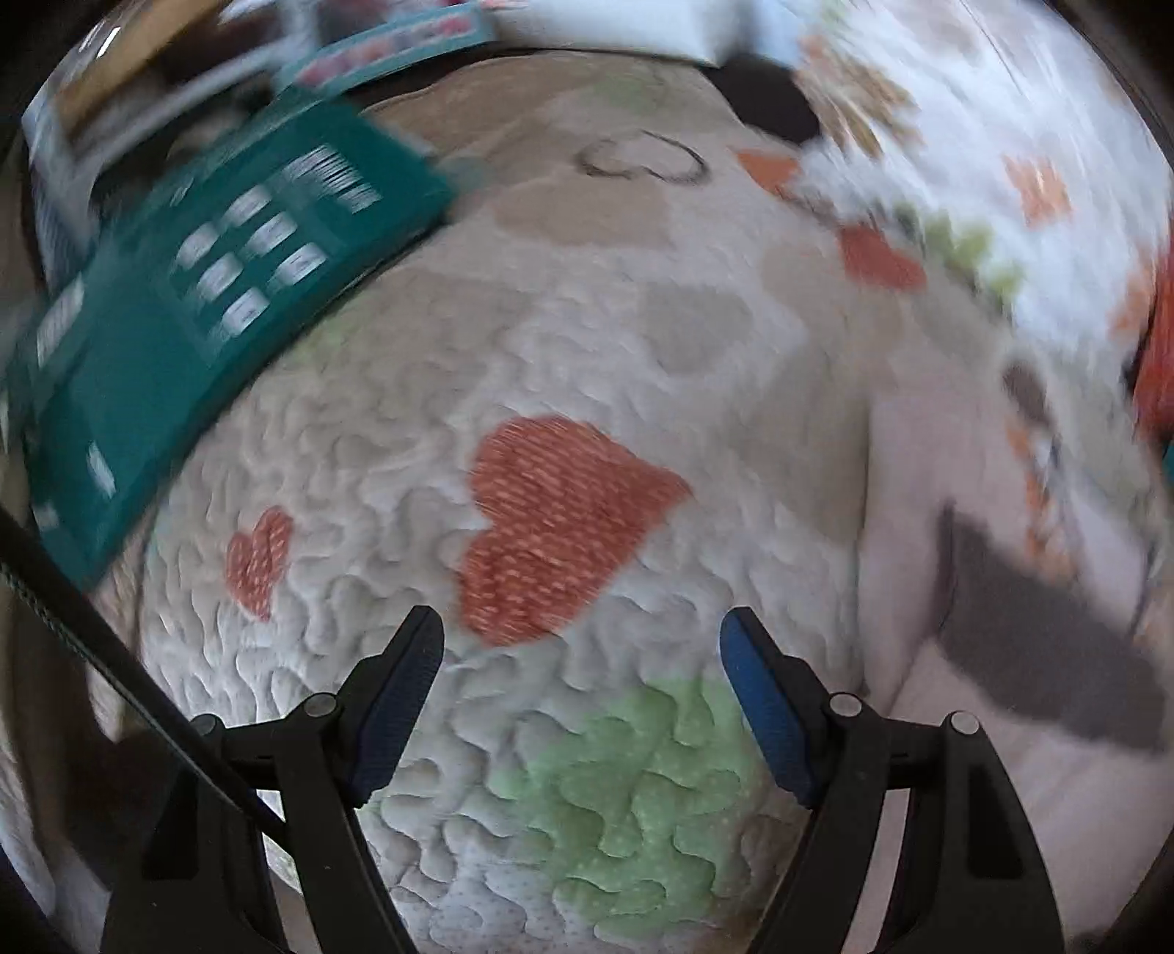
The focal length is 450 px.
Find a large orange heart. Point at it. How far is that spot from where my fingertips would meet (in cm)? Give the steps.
Where the fingertips would meet: pixel (581, 608), depth ~ 13.1 cm
Large orange heart: pixel (557, 521), depth ~ 16.6 cm
Forward = object depth - fingertip depth = 16.6 - 13.1 = 3.5 cm
Right of the fingertips ~ -0.9 cm
Down from the fingertips ~ -2.4 cm
Straight-line distance = sqrt(forward**2 + right**2 + down**2) = sqrt(3.5**2 + (-0.9)**2 + (-2.4)**2) = 4.3 cm
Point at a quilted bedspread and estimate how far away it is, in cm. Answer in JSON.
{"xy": [573, 352], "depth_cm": 20.0}
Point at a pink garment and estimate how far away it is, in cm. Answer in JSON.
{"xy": [954, 587], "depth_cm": 15.2}
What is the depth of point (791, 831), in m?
0.112
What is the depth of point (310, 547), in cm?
15.5
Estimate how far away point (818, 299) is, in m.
0.227
